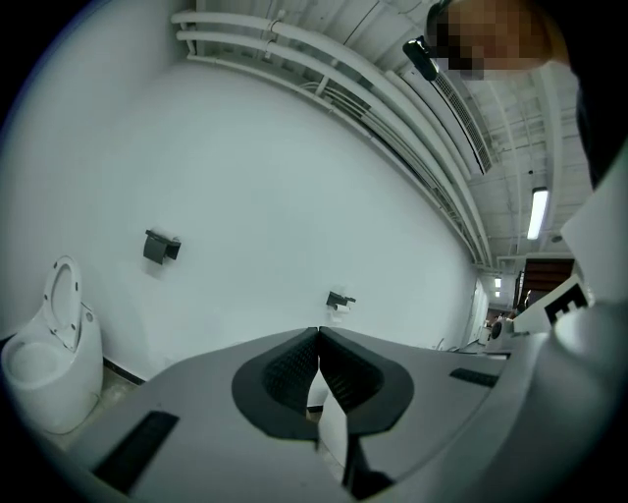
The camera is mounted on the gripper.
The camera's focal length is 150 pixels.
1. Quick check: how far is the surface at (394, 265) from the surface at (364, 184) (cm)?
77.0 cm
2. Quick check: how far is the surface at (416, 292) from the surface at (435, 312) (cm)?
72.9 cm
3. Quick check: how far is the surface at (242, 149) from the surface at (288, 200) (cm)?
44.8 cm
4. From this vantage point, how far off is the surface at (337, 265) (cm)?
101.3 cm
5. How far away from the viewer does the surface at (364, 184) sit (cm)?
113.2 cm
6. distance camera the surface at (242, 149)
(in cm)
76.1 cm
